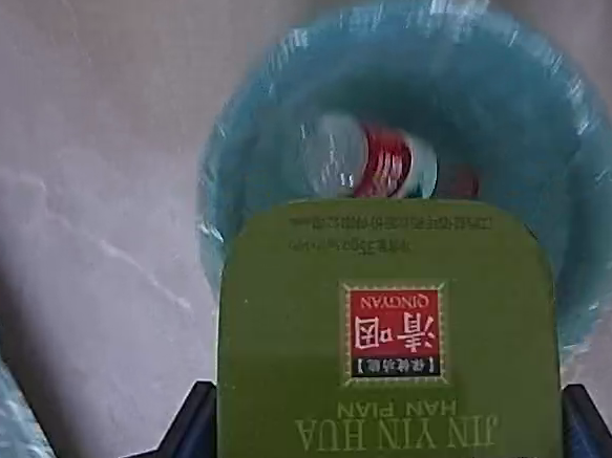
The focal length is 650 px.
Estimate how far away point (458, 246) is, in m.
0.108
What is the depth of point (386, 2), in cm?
34.2
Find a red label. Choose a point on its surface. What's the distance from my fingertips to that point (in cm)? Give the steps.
Where the fingertips would meet: pixel (390, 423), depth ≈ 13.1 cm
Red label: pixel (389, 324), depth ≈ 10.2 cm
Ahead = object depth − fingertip depth = 10.2 − 13.1 = -2.9 cm
Right of the fingertips ≈ 0.0 cm
Down from the fingertips ≈ -2.4 cm
Straight-line distance = √(ahead² + right² + down²) = √((-2.9)² + 0.0² + (-2.4)²) = 3.8 cm
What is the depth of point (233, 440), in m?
0.093
